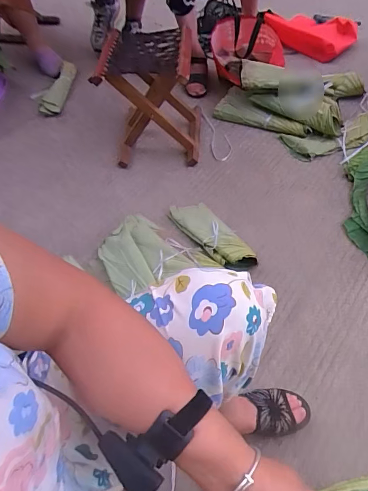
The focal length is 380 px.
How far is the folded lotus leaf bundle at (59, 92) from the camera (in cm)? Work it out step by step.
Endpoints: (68, 61), (45, 117)
Physical size: about 24.9 cm
Apparent size = sqrt((68 - 45)^2 + (117 - 61)^2) = 61 px
Distance from the camera = focal length * physical size / apparent size = 380 * 24.9 / 61 = 155.1 cm
